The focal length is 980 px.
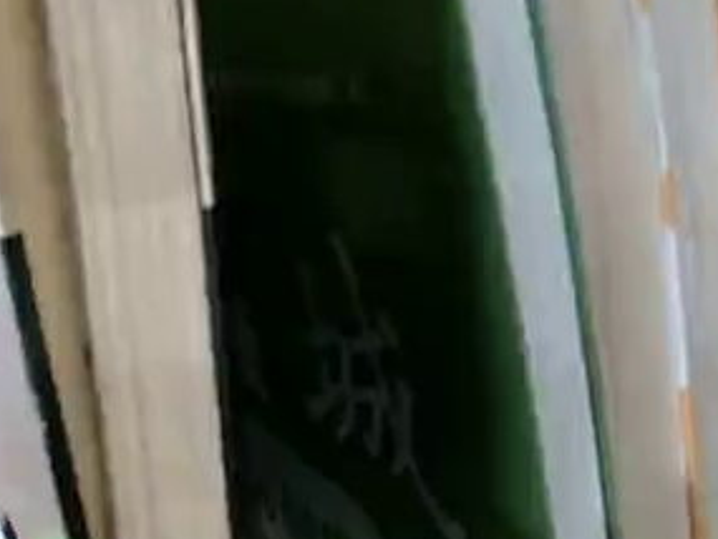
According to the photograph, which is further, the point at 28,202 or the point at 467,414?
the point at 467,414

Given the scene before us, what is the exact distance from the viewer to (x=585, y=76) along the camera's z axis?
4.74 inches

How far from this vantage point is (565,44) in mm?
118

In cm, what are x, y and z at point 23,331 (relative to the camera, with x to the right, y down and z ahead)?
(-2.8, 0.5, 8.1)

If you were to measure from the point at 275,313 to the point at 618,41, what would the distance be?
0.303 ft

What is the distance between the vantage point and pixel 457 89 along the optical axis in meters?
0.115

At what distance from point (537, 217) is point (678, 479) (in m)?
0.050

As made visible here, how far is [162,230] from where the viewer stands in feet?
0.266

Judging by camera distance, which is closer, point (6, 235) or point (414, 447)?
point (6, 235)

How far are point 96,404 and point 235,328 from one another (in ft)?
0.443

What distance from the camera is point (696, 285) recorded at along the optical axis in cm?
13.9

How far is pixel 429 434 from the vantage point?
15.0cm

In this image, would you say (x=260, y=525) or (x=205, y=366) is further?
(x=260, y=525)

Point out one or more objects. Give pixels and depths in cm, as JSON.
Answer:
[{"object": "thicker book", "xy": [386, 250], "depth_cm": 14.4}]

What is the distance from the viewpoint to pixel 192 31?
7.8 centimetres

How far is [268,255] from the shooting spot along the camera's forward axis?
186mm

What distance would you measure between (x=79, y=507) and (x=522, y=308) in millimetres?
59

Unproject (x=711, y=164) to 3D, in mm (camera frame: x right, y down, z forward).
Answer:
(48, -14, 138)
